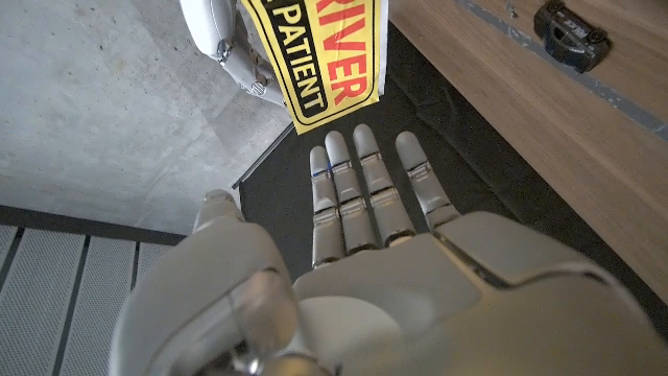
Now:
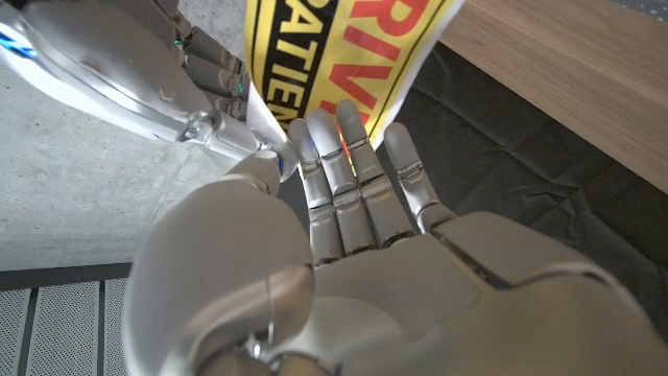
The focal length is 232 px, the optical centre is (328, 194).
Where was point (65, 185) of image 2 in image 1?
[78, 135]
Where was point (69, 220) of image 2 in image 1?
[72, 169]
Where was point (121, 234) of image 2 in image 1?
[118, 195]
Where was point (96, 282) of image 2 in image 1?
[82, 236]
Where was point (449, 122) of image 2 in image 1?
[447, 157]
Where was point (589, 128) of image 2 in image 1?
[562, 186]
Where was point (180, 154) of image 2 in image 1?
[193, 130]
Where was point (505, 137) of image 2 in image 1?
[494, 179]
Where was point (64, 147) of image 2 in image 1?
[87, 99]
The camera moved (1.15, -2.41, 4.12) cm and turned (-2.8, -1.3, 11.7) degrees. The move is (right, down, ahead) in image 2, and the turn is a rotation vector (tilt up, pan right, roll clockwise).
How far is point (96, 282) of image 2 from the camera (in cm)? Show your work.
Match in image 1: (82, 236)
Lens distortion: small, but non-square pixels can throw off triangulation
Depth by eye ≈ 106.9 cm
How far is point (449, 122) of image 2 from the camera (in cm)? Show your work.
Match in image 1: (447, 157)
Lens distortion: small
Corrected for the turn = (447, 157) rotated by (2.8, 1.3, -11.7) degrees = (444, 120)
Disparity in x = 444 − 449 = -5 px, too small to triangulate
Depth by eye ≈ 50.6 cm
